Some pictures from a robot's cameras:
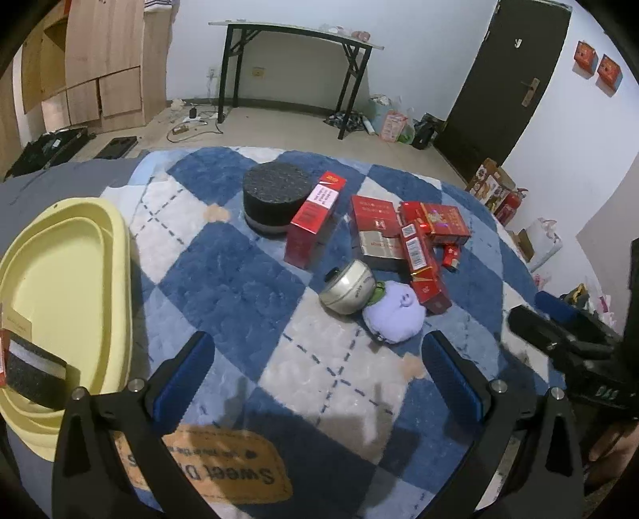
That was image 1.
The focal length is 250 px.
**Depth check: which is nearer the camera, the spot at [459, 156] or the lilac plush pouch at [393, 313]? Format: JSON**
{"result": "lilac plush pouch at [393, 313]"}

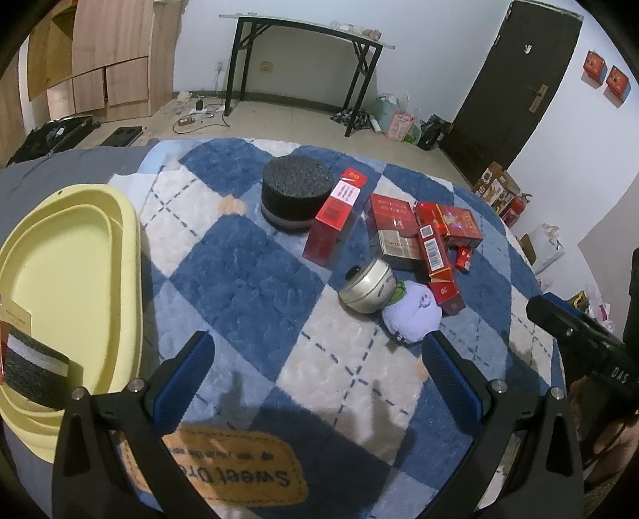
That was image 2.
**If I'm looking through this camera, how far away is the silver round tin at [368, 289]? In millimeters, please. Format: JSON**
{"result_mm": 191}

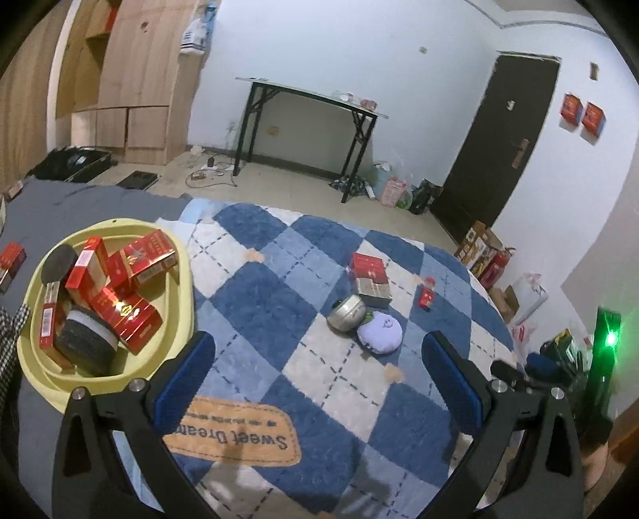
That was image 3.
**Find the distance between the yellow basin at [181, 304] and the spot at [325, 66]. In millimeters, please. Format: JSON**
{"result_mm": 2020}

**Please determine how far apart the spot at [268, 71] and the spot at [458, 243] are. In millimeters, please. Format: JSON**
{"result_mm": 2124}

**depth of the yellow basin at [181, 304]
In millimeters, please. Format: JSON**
{"result_mm": 232}

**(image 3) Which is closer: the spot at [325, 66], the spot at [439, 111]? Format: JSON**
{"result": "spot at [325, 66]"}

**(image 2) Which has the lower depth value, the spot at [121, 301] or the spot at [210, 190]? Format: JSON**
{"result": "spot at [121, 301]"}

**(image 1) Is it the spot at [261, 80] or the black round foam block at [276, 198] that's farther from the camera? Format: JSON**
{"result": "spot at [261, 80]"}

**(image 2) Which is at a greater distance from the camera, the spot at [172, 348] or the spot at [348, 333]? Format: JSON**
{"result": "spot at [348, 333]"}

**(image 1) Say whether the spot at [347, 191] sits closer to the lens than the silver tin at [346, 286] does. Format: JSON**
{"result": false}

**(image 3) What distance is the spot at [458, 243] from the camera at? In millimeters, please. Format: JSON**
{"result_mm": 1892}

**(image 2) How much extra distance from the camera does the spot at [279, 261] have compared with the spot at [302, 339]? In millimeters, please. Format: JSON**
{"result_mm": 30}

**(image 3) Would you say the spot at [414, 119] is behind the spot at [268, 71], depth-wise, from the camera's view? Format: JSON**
{"result": true}

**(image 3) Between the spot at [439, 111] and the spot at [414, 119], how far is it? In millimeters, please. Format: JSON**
{"result_mm": 280}

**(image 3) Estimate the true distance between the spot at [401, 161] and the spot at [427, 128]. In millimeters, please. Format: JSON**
{"result_mm": 415}

